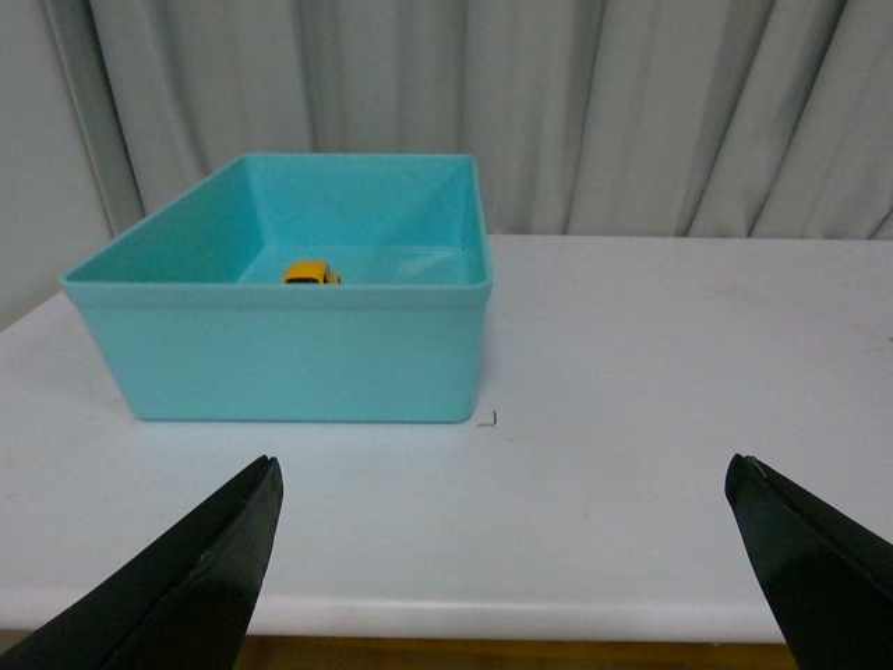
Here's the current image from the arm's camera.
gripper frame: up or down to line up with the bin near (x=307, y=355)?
Down.
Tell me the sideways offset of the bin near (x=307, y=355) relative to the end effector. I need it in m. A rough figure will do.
Left 0.09 m.
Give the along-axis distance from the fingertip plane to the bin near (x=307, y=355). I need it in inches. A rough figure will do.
8 in.
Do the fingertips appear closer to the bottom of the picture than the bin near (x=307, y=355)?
Yes.
